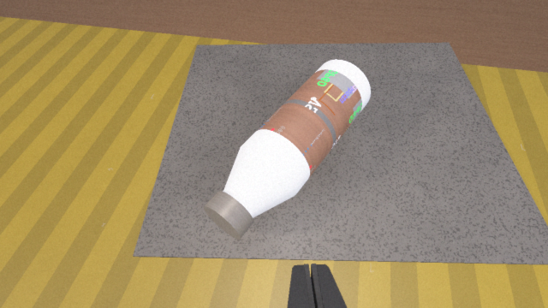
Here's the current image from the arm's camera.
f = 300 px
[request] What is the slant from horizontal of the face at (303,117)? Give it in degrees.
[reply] 9 deg
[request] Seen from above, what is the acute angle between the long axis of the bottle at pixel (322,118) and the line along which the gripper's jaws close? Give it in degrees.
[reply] 52 deg
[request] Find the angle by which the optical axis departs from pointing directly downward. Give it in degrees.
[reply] 36 deg
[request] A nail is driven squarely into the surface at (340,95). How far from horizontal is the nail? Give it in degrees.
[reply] 60 deg
